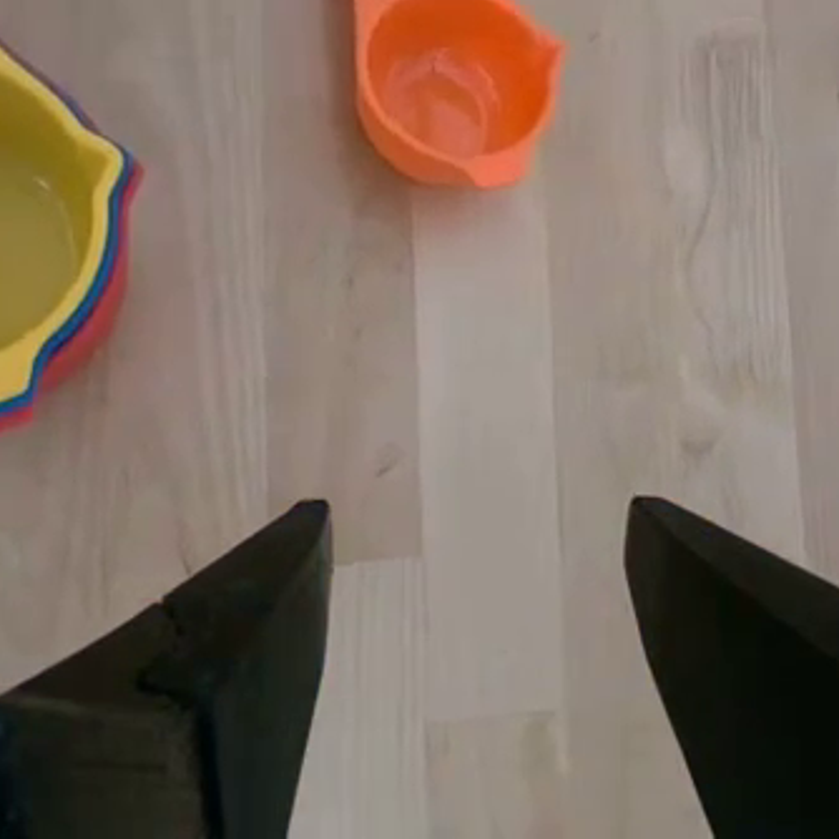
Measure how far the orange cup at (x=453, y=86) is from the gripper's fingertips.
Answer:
My estimate: 196 mm.
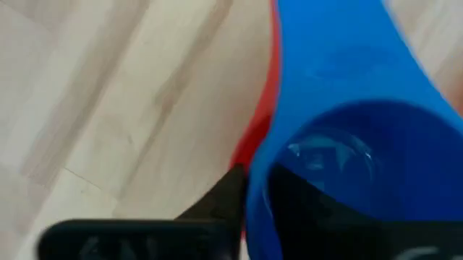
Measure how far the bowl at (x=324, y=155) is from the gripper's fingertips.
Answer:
My estimate: 58 mm.
